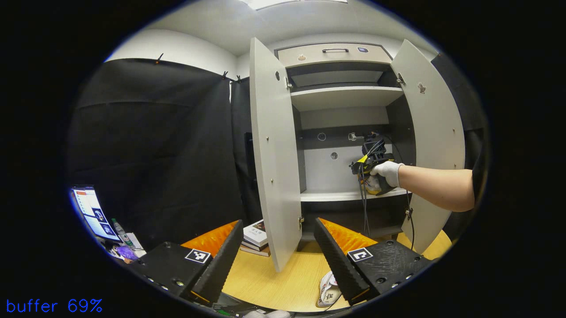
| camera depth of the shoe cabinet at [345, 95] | 50.1 cm |
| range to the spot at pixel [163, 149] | 64.2 cm |
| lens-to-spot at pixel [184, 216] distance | 69.9 cm |
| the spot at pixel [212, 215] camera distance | 88.8 cm |
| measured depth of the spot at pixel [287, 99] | 45.9 cm |
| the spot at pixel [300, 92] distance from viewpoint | 50.3 cm |
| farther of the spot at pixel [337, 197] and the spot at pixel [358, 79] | the spot at pixel [358, 79] |
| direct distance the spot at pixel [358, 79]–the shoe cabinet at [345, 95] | 28.8 cm |
